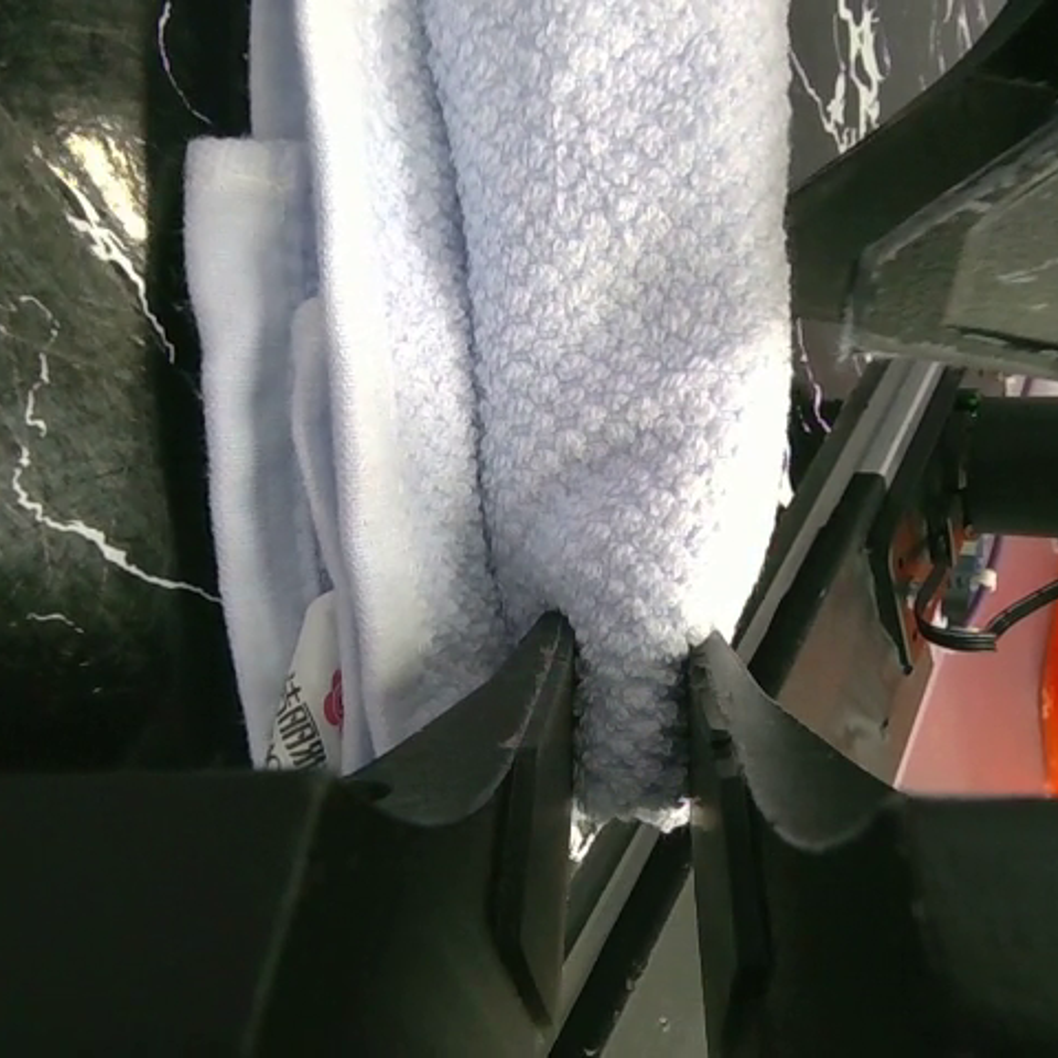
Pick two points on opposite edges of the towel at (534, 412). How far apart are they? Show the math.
True size ~ 8.2 cm
Edges: (208, 412), (785, 412)
Apparent size = 785 - 208 = 577 px
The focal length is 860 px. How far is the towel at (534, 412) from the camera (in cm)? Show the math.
Depth = focal length * true size / apparent size = 860 * 8.2 / 577 = 12.2 cm
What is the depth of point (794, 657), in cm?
27.7
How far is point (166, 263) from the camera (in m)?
0.109
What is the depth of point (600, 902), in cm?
20.6
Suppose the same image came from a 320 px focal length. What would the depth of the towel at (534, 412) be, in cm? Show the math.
Depth = focal length * true size / apparent size = 320 * 8.2 / 577 = 4.5 cm
